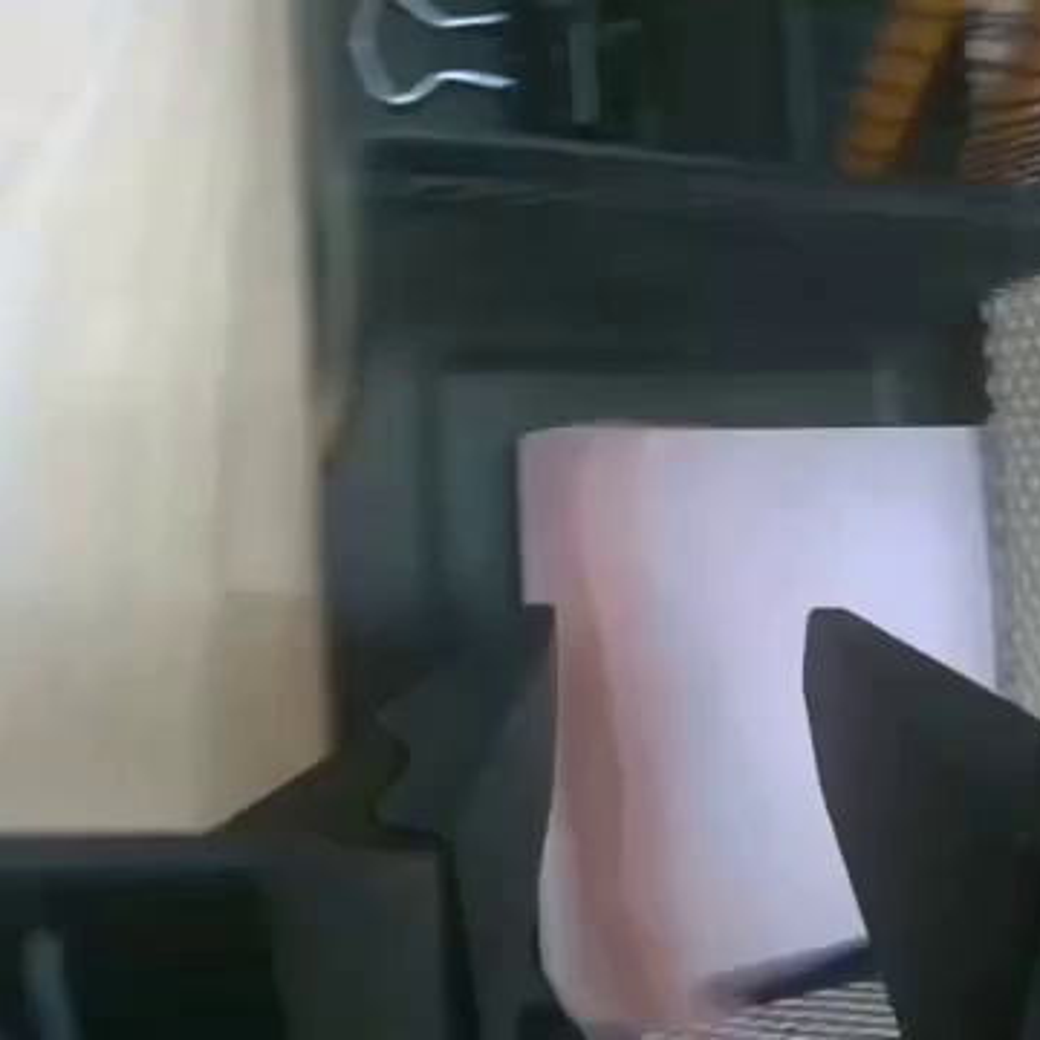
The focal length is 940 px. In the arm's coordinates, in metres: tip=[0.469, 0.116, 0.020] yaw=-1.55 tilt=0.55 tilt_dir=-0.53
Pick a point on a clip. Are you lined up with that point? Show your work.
Clip: pixel (426, 44)
Spot straight below the gripper: (594, 661)
Gap right in the picture ~ -0.029 m
Gap up in the picture ~ 0.089 m
Picture right, in the arm's axes = (cos(yaw), sin(yaw)) = (cos(-1.55), sin(-1.55)) = (0.021, -1.000)
Picture up, in the arm's axes = (-sin(yaw), cos(yaw)) = (1.000, 0.021)
Move = gap right * picture right + gap up * picture up = -0.029 * (0.021, -1.000) + 0.089 * (1.000, 0.021) = (0.088, 0.031) m
New position = tip + move = (0.469, 0.116) + (0.088, 0.031) = (0.557, 0.147) m
Distance to move = sqrt(0.088**2 + 0.031**2) = 0.093 m
Lined up (within 0.02 m)? 0.093 >= 0.02, so no
